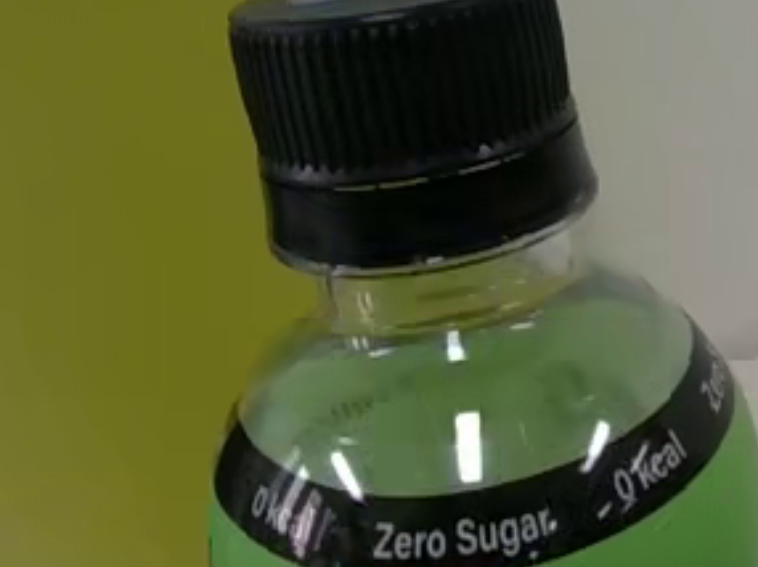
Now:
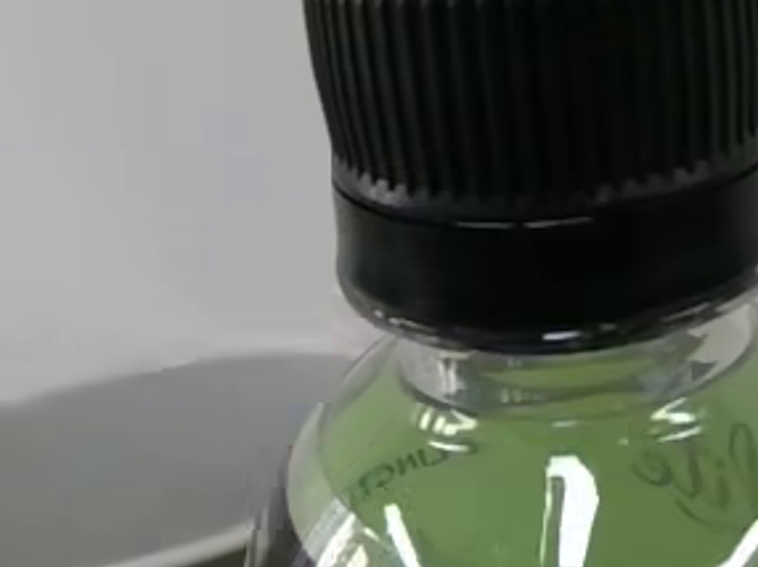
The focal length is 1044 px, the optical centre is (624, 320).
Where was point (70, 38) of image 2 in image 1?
out of view
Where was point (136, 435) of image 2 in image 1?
out of view
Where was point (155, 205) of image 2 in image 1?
out of view
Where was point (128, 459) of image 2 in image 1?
out of view
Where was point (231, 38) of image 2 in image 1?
out of view
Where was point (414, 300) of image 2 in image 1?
on the gripper
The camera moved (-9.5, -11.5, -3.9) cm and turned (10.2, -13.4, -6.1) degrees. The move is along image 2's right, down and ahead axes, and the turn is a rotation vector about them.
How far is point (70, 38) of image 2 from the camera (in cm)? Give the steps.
Match in image 1: out of view, so can't triangulate
Depth ≈ 40.8 cm
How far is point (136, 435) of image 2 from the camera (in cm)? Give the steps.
Match in image 1: out of view, so can't triangulate
Depth ≈ 42.8 cm
